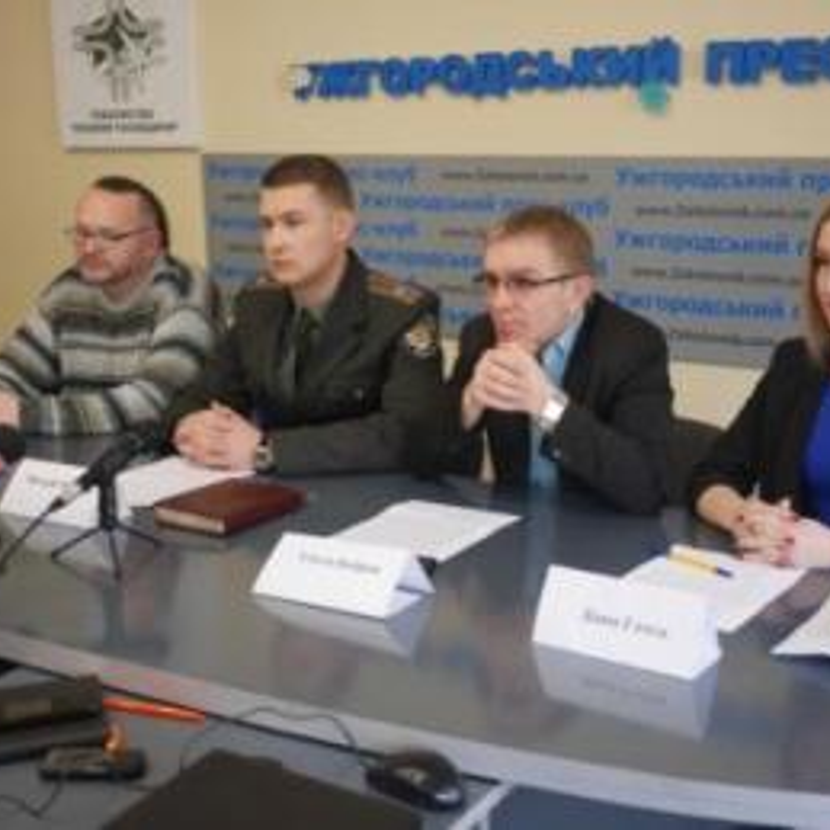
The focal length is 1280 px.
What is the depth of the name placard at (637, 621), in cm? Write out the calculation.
Endpoints: (537, 605), (720, 648)
True size ~ 23.5 cm
Size in the image = sqrt((720 - 537)**2 + (648 - 605)**2) = 188 px
Distance = focal length * true size / size in the image = 1280 * 23.5 / 188 = 160.0 cm
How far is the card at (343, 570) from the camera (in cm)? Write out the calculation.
Endpoints: (265, 562), (433, 591)
True size ~ 24.1 cm
Size in the image = sqrt((433 - 265)**2 + (591 - 562)**2) = 170 px
Distance = focal length * true size / size in the image = 1280 * 24.1 / 170 = 181.5 cm
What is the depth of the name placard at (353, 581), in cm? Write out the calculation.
Endpoints: (265, 562), (433, 591)
True size ~ 24.1 cm
Size in the image = sqrt((433 - 265)**2 + (591 - 562)**2) = 170 px
Distance = focal length * true size / size in the image = 1280 * 24.1 / 170 = 181.5 cm
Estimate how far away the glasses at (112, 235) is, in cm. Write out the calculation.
Endpoints: (66, 231), (149, 231)
True size ~ 18.1 cm
Size in the image = 149 - 66 = 83 px
Distance = focal length * true size / size in the image = 1280 * 18.1 / 83 = 279.1 cm
